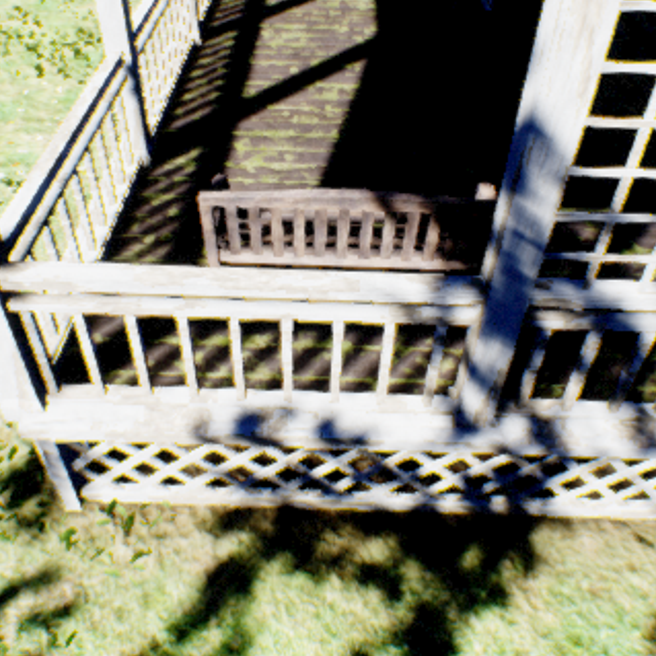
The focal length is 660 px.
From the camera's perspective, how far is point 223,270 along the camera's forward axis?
316 cm

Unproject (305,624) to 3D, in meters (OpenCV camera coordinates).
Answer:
(-0.13, 1.66, 4.24)

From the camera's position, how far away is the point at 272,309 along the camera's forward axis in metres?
3.29

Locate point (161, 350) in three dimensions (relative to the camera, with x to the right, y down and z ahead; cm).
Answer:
(-105, 11, 423)

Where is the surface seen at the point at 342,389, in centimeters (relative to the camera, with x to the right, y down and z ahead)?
(9, 33, 408)

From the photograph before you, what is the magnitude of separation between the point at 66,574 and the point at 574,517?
326cm

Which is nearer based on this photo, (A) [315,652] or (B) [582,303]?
(B) [582,303]

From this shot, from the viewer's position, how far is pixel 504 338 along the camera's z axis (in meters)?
3.30

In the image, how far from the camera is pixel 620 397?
376 cm

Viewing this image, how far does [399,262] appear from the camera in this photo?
4.12 meters

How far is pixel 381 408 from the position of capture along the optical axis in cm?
384

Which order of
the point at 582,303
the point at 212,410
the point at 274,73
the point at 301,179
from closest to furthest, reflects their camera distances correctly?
the point at 582,303 < the point at 212,410 < the point at 301,179 < the point at 274,73

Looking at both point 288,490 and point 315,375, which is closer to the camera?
point 315,375

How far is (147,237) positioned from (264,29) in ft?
12.9

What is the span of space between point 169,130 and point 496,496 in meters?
4.11

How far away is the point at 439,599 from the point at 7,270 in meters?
3.13

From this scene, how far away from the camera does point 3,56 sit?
29.2ft

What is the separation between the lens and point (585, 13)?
206 centimetres

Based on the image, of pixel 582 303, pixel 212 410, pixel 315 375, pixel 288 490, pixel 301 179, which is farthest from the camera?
pixel 301 179

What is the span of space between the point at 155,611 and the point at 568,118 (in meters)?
3.61

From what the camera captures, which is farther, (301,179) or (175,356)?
(301,179)

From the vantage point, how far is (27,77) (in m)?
8.51

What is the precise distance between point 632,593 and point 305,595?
199cm
